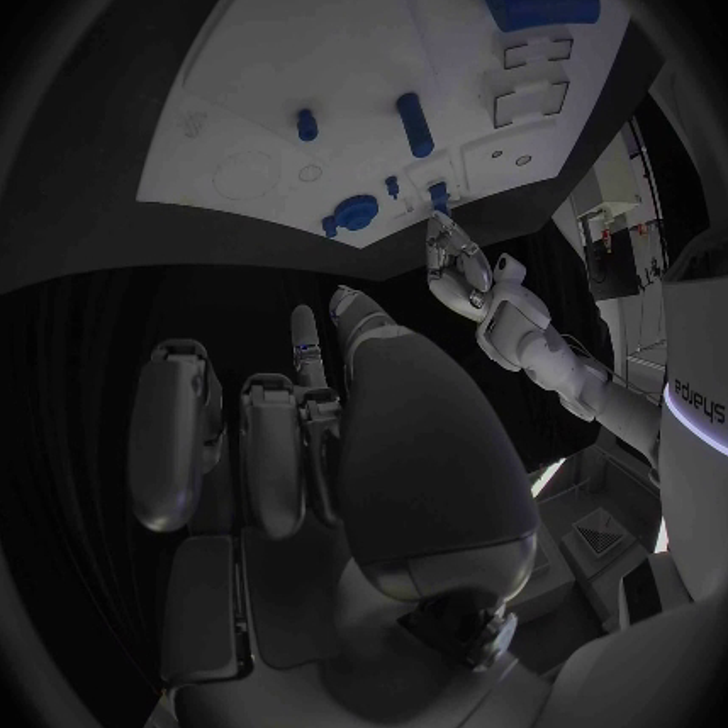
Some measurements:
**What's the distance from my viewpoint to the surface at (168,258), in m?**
It's about 0.225 m away.

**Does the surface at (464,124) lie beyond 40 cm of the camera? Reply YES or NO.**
NO.

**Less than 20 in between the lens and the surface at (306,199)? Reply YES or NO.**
YES.

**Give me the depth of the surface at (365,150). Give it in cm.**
Roughly 16.5 cm from the viewpoint.

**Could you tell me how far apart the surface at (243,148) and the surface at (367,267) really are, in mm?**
Straight line: 506 mm.

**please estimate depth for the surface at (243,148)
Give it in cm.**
Somewhere near 13.3 cm.

